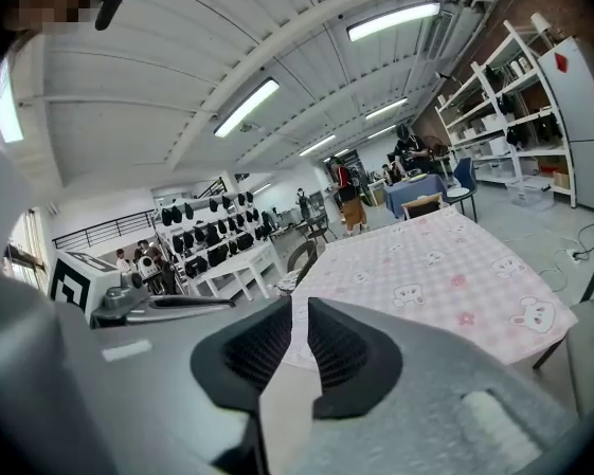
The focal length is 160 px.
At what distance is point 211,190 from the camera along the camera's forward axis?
23.892 feet

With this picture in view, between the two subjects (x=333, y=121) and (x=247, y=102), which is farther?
(x=333, y=121)

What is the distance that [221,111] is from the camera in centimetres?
186.7

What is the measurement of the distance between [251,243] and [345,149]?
4383 millimetres

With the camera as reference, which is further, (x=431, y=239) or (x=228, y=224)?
(x=228, y=224)

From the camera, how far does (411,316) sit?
29.0 cm

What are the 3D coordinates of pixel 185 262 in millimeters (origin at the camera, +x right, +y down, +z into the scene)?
(-1636, 401, 2093)

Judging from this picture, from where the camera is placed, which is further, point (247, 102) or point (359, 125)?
point (359, 125)

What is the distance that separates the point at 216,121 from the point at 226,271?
2.310 meters

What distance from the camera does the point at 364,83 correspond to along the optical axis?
2123 mm

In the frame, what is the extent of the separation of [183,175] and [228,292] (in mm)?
2556

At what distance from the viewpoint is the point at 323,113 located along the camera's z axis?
3.056 metres

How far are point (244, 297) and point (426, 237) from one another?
277.1cm

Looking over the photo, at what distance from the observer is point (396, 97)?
302.1 cm

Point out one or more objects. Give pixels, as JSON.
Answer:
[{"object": "tablecloth", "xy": [447, 273]}]

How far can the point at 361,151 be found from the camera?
15.819 ft

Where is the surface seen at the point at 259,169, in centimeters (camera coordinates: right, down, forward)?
(-116.0, -208.9, 461.1)

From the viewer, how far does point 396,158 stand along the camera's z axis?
207.3cm
